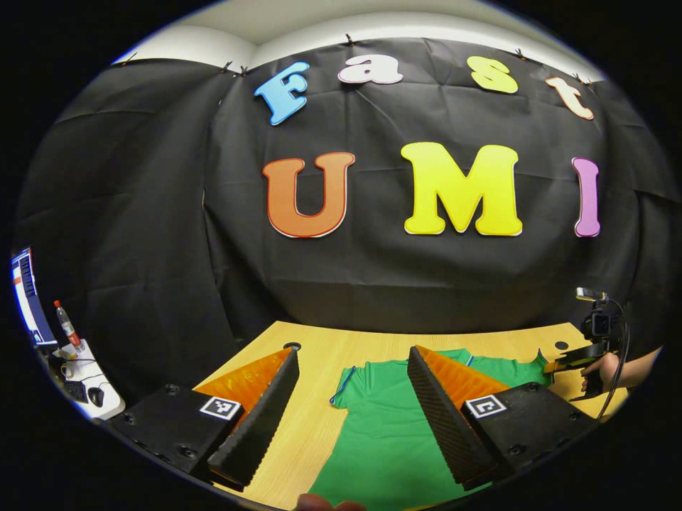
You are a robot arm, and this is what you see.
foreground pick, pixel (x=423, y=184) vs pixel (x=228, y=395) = pixel (x=228, y=395)
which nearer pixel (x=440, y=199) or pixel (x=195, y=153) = pixel (x=440, y=199)
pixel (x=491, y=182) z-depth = 19.3 inches
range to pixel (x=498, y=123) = 17.8 inches
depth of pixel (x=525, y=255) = 18.8 inches
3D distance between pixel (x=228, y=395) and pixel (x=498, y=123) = 32.9 inches
